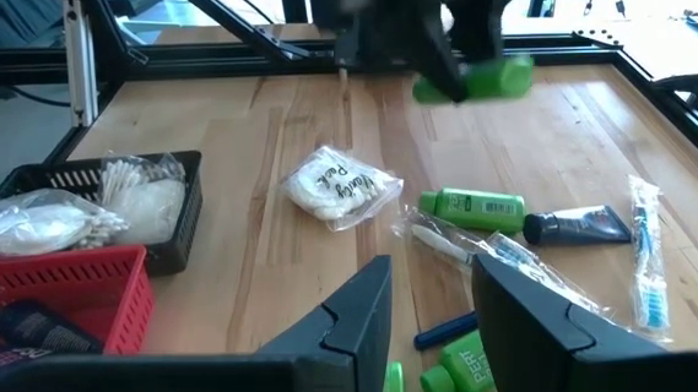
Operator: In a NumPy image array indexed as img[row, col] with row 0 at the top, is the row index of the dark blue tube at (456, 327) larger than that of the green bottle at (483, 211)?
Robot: yes
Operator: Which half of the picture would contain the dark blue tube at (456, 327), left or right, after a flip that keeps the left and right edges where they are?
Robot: right
